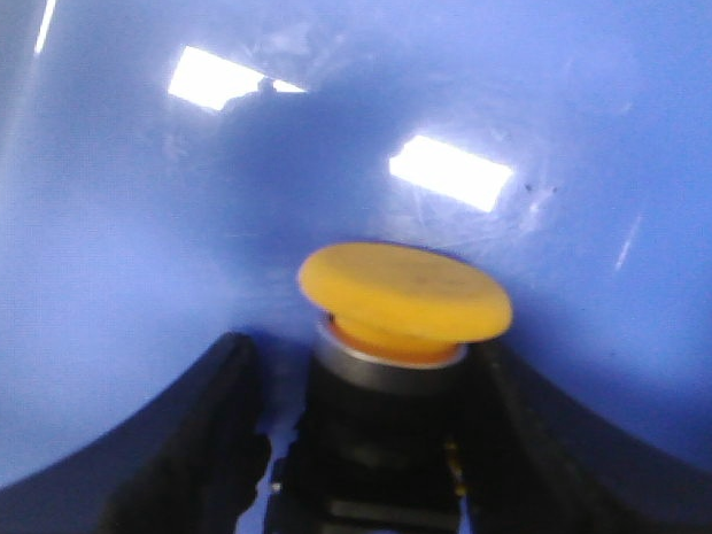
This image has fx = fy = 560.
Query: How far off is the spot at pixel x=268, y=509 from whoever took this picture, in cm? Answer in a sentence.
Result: The depth of the spot at pixel x=268, y=509 is 10.6 cm.
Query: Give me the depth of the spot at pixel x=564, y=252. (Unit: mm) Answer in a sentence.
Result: Relative to the camera, the spot at pixel x=564, y=252 sits at a depth of 115 mm.
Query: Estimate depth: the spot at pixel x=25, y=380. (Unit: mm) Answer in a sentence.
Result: The distance from the camera to the spot at pixel x=25, y=380 is 122 mm.
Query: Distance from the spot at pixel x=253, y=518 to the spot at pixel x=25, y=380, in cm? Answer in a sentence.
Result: The distance from the spot at pixel x=25, y=380 to the spot at pixel x=253, y=518 is 5.6 cm.
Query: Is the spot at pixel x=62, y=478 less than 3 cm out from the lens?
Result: No
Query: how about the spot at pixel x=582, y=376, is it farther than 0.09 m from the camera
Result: Yes
